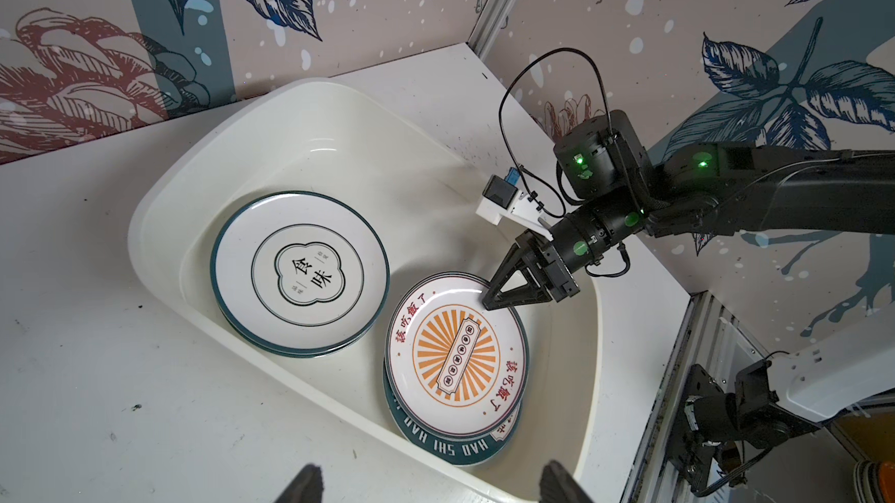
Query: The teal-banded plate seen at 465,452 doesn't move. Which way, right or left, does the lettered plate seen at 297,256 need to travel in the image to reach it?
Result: right
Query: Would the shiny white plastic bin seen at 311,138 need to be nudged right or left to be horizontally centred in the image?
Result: right
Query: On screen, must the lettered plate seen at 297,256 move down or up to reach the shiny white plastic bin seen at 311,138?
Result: up
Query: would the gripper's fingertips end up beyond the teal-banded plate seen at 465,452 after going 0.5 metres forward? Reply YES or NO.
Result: YES
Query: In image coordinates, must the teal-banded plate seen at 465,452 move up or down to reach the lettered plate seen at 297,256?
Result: up
